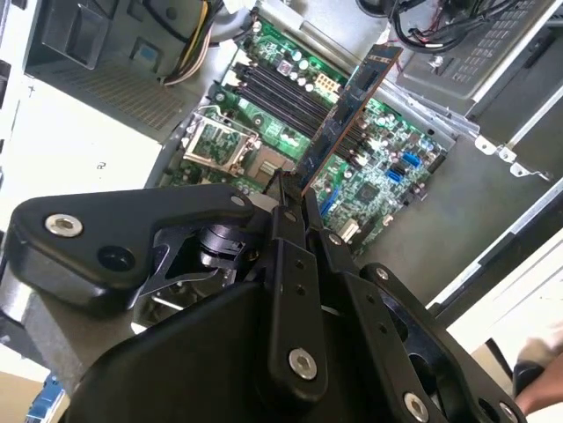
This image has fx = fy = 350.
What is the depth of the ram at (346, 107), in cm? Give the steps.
Actual span ≈ 6.6 cm
Edges: (300, 177), (389, 45)
Span in the image = √((389 - 300)² + (177 - 45)²) = 159 px
Distance from the camera = focal length × actual span / span in the image = 350 × 6.6 / 159 = 14.5 cm
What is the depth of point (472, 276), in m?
0.263
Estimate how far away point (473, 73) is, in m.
0.235
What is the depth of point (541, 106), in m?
0.219
